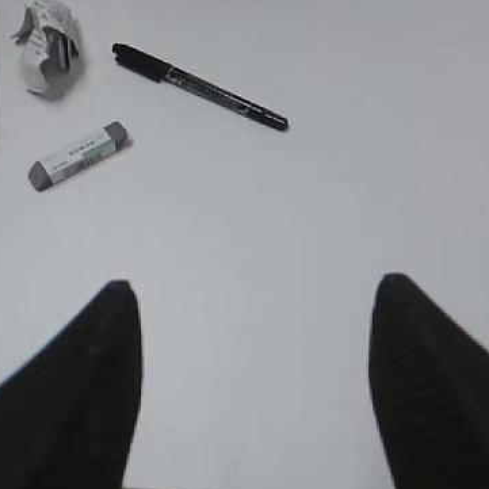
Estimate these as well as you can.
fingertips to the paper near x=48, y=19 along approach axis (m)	0.336
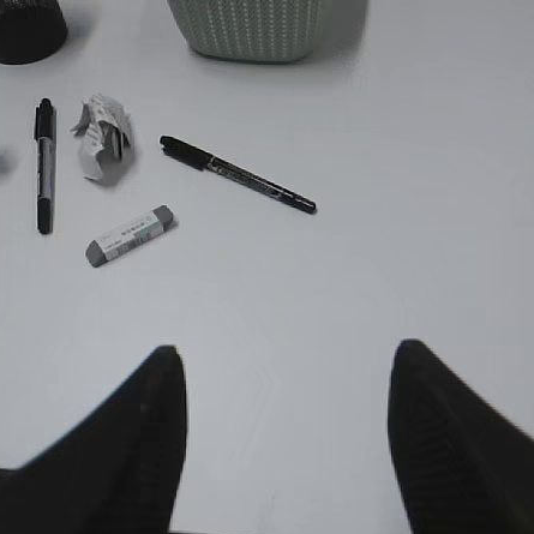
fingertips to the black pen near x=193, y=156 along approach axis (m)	0.350
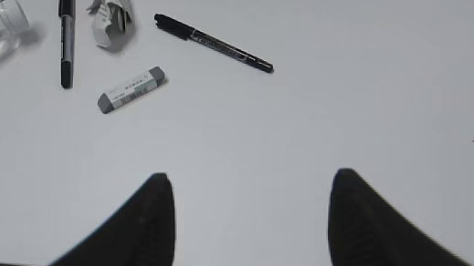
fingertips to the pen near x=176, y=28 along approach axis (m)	0.351
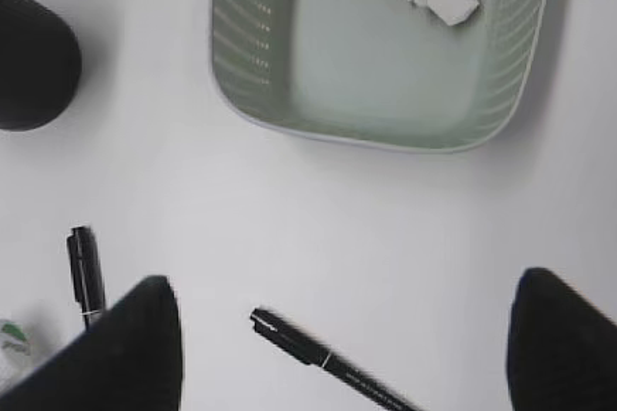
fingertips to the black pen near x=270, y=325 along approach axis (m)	0.223
